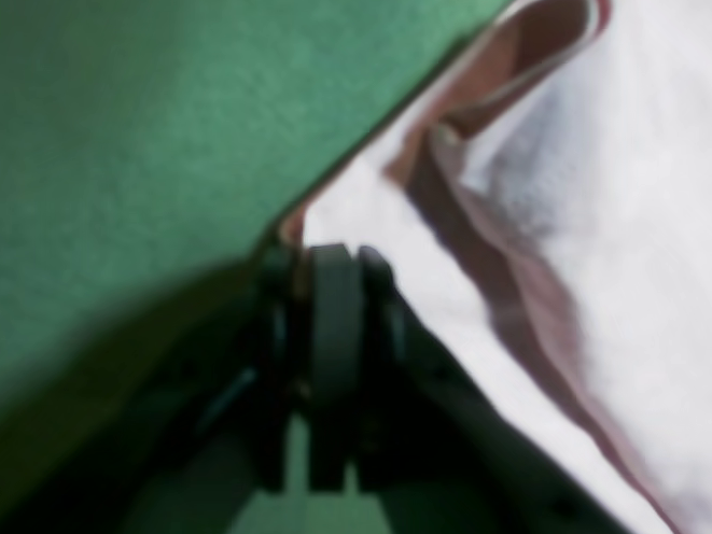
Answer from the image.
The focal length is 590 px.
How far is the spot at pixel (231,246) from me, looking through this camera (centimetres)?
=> roughly 11.7 centimetres
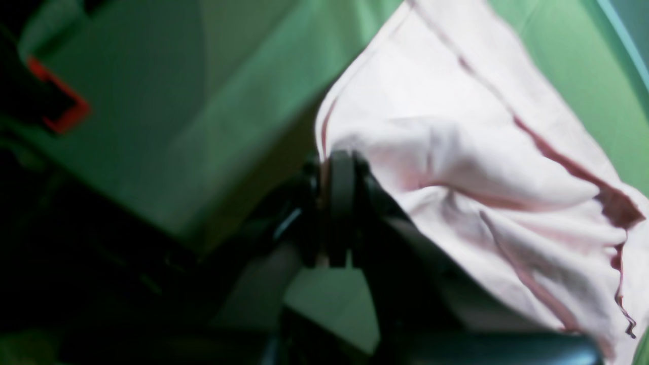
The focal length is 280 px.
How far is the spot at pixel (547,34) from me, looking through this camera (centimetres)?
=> roughly 38.8 centimetres
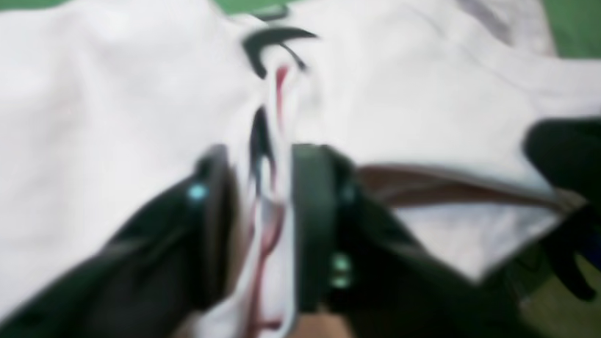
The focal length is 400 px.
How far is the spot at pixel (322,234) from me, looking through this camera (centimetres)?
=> roughly 9.1 centimetres
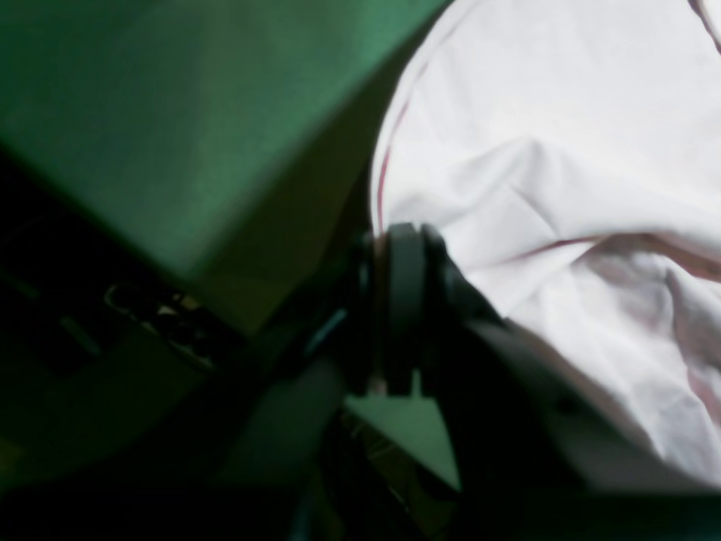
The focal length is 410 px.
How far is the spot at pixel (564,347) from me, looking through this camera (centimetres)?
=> roughly 22.5 centimetres
